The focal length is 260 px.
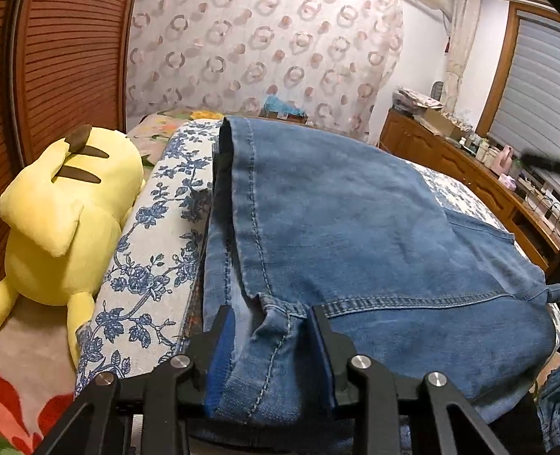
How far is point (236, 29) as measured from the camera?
150.5 centimetres

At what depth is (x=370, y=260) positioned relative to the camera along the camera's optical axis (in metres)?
0.155

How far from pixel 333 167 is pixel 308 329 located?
0.131m

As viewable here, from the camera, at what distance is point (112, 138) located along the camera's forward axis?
429mm

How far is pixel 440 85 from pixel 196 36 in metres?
2.075

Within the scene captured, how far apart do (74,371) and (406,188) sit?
0.473m

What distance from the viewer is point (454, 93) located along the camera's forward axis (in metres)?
1.630

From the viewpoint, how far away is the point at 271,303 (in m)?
0.113

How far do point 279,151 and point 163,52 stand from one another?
6.661 ft

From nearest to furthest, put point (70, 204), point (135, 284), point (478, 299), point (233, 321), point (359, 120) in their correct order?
point (233, 321) → point (135, 284) → point (478, 299) → point (70, 204) → point (359, 120)

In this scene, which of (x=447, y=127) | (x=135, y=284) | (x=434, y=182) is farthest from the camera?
(x=447, y=127)

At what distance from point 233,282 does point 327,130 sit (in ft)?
7.340

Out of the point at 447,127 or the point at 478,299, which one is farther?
the point at 447,127

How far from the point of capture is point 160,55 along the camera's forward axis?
4.898 feet

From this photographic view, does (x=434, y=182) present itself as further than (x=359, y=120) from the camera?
No

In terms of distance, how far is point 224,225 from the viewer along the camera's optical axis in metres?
0.151

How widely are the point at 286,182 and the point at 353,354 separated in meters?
0.116

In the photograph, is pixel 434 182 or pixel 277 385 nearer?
pixel 277 385

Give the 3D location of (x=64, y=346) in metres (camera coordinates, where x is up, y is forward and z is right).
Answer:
(-0.169, 0.254, -0.320)

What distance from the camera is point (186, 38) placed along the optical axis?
1.466 meters

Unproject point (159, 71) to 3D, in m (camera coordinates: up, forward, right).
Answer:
(1.226, 1.575, -0.900)

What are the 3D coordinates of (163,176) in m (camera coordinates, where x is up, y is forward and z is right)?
(0.052, 0.236, -0.114)

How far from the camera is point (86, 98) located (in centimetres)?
61.0
